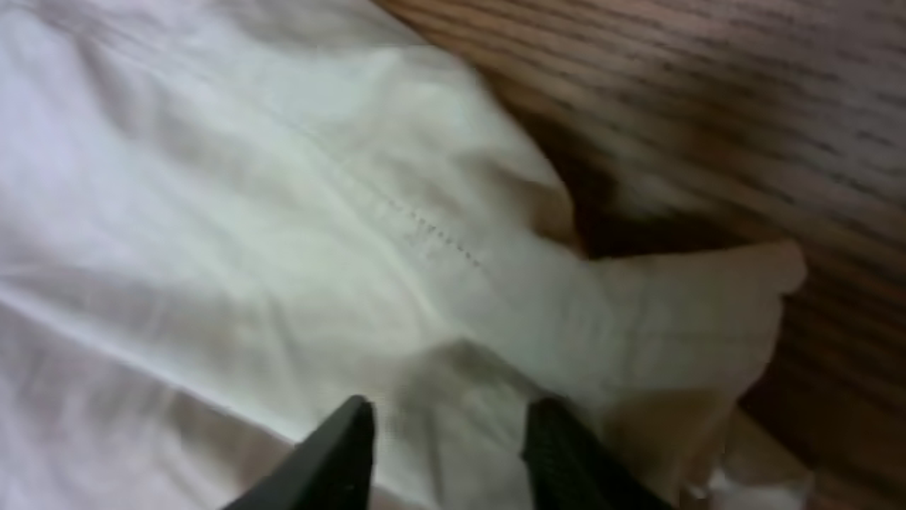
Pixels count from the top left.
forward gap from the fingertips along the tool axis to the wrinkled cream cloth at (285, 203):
0.05 m
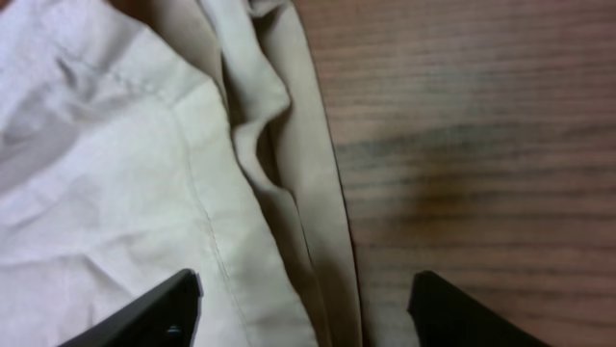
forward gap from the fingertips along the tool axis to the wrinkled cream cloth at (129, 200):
0.08 m
